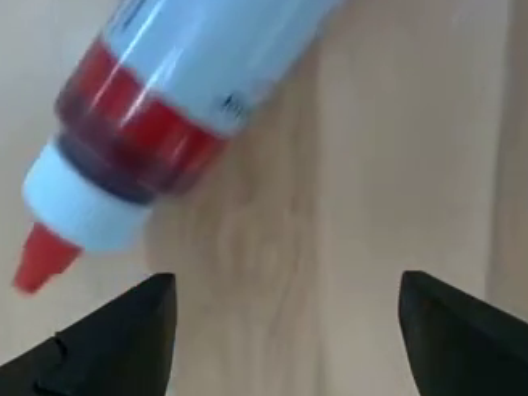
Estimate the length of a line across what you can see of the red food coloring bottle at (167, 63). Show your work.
Physical size ≈ 3.3 cm
Edges: (110, 18), (244, 124)
Size in pixels = √((244 − 110)² + (124 − 18)²) = 171 px
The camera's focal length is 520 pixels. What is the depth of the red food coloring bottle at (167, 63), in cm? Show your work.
Depth = focal length × physical size ÷ size in pixels = 520 × 3.3 ÷ 171 = 10.0 cm
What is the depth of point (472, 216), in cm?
13.4
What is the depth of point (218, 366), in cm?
15.3
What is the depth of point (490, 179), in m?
0.131
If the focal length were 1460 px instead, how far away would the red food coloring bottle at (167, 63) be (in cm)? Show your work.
Depth = focal length × physical size ÷ size in pixels = 1460 × 3.3 ÷ 171 = 28.2 cm
